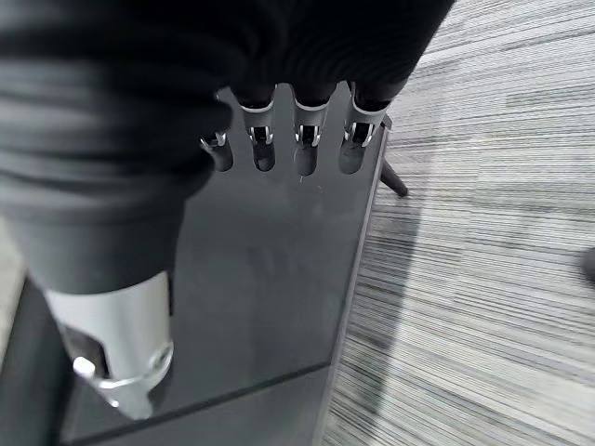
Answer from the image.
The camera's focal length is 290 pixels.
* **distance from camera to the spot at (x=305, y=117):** 14 cm
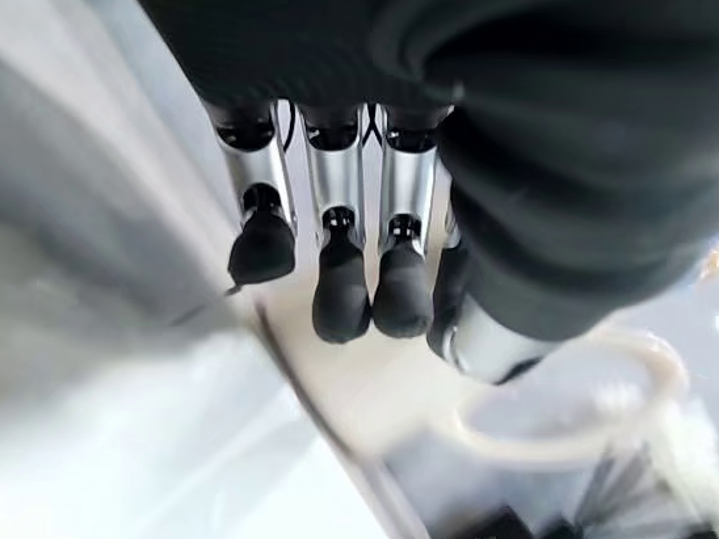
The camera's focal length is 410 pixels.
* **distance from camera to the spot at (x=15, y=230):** 12 cm
